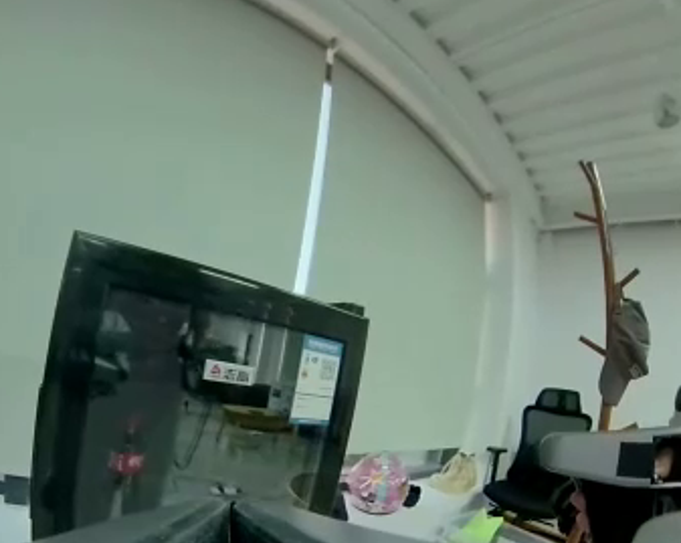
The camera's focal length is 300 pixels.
Query: What distance is the point at (324, 148) from the camera at?
[a] 138 centimetres [b] 554 centimetres [c] 276 centimetres
Result: [a]
Query: Give the depth of the point at (350, 287) relative to the camera.
[a] 270 centimetres [b] 1067 centimetres [c] 537 centimetres [d] 136 centimetres
Result: [d]
Query: Is the point at (271, 225) or the point at (126, 396) the nearer one?
[a] the point at (126, 396) [b] the point at (271, 225)
Result: [a]
Query: How far are the point at (219, 487) and the point at (376, 321) from each other?
[a] 124 centimetres [b] 190 centimetres [c] 81 centimetres [d] 291 centimetres
Result: [a]
